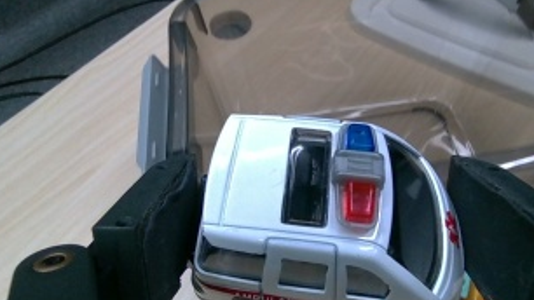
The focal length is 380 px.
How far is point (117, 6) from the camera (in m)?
1.502
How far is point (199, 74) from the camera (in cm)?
23.7
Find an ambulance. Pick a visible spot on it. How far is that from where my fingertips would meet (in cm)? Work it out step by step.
Where the fingertips would meet: pixel (323, 187), depth ≈ 11.4 cm
Ambulance: pixel (314, 215), depth ≈ 8.0 cm
Forward = object depth - fingertip depth = 8.0 - 11.4 = -3.4 cm
Right of the fingertips ≈ -0.5 cm
Down from the fingertips ≈ 0.4 cm
Straight-line distance = √(forward² + right² + down²) = √((-3.4)² + (-0.5)² + 0.4²) = 3.5 cm
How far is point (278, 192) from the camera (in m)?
0.082
